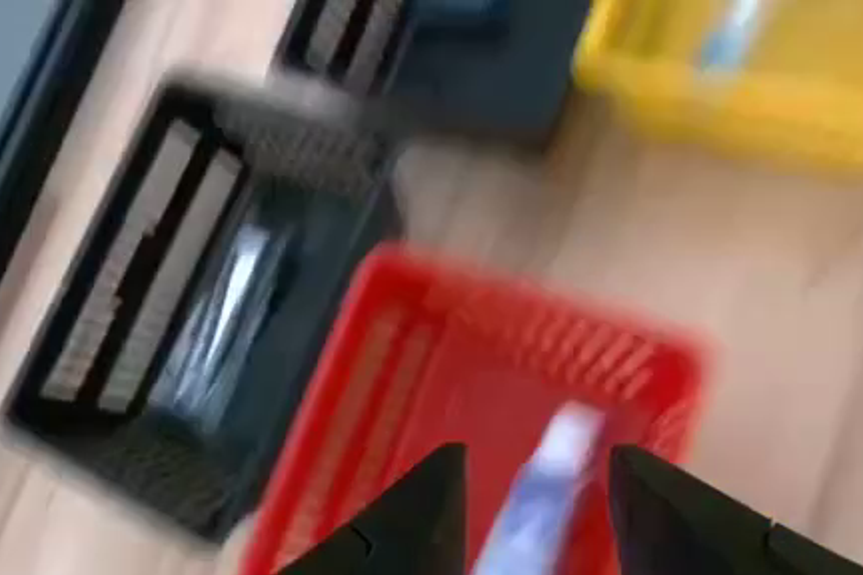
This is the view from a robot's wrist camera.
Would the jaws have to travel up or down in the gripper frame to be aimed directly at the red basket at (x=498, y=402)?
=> You'd move down.
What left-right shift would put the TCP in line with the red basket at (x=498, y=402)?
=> Around 0.5 cm to the left.
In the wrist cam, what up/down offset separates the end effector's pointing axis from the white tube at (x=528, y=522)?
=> Around 7.0 cm down, I think.
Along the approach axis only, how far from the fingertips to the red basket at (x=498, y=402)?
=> Around 13.3 cm to go.
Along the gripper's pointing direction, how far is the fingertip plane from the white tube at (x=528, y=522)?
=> Approx. 9.3 cm.
